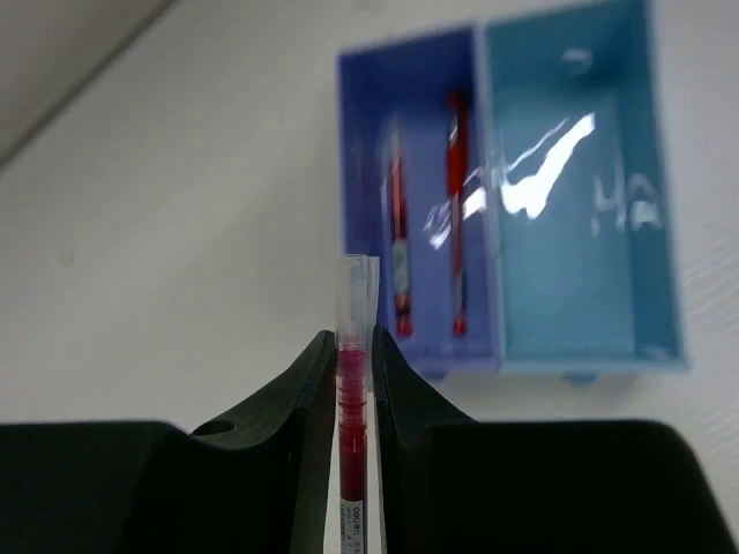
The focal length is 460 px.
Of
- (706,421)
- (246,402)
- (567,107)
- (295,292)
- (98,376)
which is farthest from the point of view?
(98,376)

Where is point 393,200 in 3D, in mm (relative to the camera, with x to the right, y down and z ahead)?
(14, -51, 291)

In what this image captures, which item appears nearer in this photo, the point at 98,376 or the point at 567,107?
the point at 567,107

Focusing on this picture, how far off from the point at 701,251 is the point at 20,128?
53.7 centimetres

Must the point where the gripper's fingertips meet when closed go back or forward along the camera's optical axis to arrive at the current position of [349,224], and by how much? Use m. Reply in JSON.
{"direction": "forward", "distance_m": 0.086}

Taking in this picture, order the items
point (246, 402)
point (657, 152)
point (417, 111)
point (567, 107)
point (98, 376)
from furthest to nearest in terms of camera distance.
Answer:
1. point (98, 376)
2. point (417, 111)
3. point (567, 107)
4. point (657, 152)
5. point (246, 402)

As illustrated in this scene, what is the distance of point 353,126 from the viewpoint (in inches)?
9.67

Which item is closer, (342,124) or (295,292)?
(342,124)

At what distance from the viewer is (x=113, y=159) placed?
36.9 centimetres

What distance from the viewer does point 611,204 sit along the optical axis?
254 mm

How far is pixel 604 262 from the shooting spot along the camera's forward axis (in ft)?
0.830

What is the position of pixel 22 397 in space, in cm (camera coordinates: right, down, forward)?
(-29.5, 9.9, 38.1)

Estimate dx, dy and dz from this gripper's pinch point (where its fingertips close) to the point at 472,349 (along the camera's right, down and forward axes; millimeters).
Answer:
(65, 22, 121)

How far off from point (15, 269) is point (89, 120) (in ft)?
0.479

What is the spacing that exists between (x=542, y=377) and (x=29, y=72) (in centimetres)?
47.9

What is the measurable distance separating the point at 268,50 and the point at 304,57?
31 millimetres

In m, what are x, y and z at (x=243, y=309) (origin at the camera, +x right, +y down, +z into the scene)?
(-0.091, 0.021, 0.322)

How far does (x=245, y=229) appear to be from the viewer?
0.327 meters

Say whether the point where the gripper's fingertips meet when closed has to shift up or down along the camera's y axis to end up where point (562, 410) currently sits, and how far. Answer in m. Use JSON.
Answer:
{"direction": "down", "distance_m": 0.054}

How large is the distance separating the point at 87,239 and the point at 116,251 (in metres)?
0.033

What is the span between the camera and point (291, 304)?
312 millimetres

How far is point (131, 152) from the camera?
14.32 inches

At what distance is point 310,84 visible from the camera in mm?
319

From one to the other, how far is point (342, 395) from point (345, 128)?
0.504 ft

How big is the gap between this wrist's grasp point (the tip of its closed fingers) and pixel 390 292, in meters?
0.135

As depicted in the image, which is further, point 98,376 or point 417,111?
point 98,376

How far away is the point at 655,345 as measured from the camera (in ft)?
0.713
